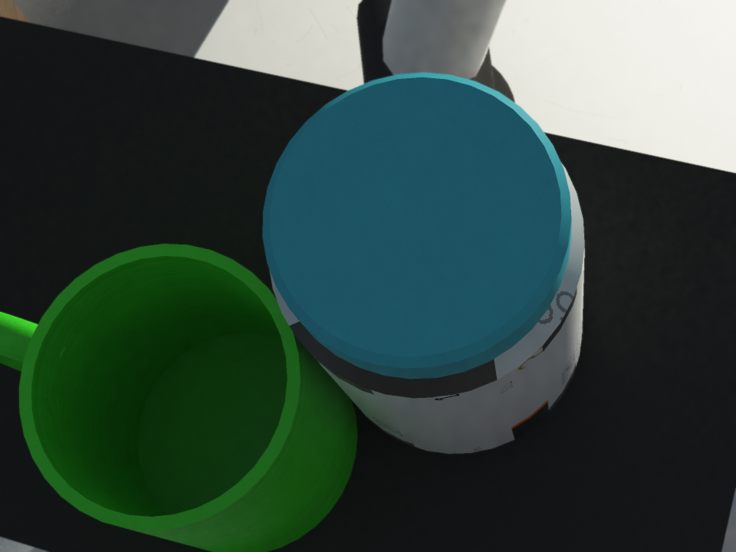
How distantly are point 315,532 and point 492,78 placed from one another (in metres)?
0.600

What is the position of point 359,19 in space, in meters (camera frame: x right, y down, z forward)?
(-0.006, -0.182, 0.939)

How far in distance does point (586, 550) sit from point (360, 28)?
0.629 metres

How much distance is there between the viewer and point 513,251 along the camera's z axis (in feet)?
0.883

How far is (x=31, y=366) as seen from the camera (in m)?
0.308

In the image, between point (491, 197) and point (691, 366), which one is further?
point (691, 366)

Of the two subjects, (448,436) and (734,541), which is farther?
(734,541)

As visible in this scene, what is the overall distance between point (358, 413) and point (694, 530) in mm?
98

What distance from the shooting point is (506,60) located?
1.063m

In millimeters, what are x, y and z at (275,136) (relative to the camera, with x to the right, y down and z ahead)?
(-28, -43, 406)

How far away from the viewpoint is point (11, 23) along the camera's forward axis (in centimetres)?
43.0

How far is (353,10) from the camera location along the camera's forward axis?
1.095 metres

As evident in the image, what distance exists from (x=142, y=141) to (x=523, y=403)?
15.7 centimetres

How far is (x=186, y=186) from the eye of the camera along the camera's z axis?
15.96 inches

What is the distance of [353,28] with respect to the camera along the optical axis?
109.0 centimetres

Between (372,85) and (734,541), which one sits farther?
(734,541)

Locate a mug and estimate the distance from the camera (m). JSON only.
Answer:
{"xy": [181, 402], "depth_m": 0.383}

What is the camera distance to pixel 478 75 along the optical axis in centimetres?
90.1
